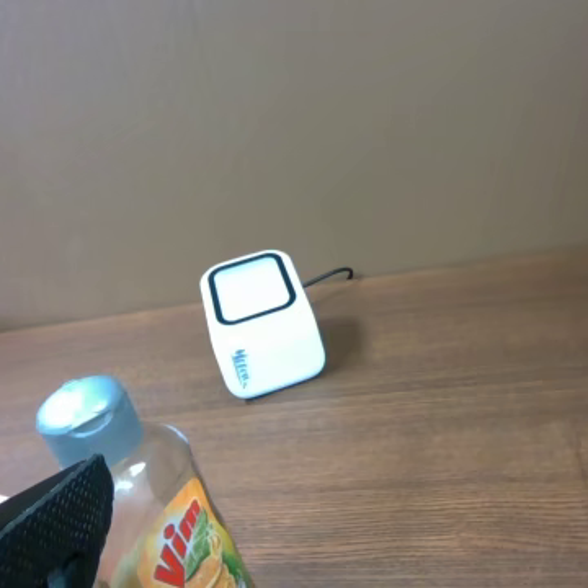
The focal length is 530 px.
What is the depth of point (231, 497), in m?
0.36
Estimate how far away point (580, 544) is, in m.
0.28
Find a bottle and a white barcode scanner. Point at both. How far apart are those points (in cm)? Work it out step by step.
Bottle: pixel (170, 546), depth: about 20.7 cm
White barcode scanner: pixel (268, 350), depth: about 45.0 cm
Difference in the image plane: about 5.1 cm
Depth difference = 45.0 - 20.7 = 24.3 cm
Distance = sqrt(difference in the image plane^2 + depth difference^2) = sqrt(5.1^2 + 24.3^2) = 24.8 cm
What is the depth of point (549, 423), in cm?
36.4
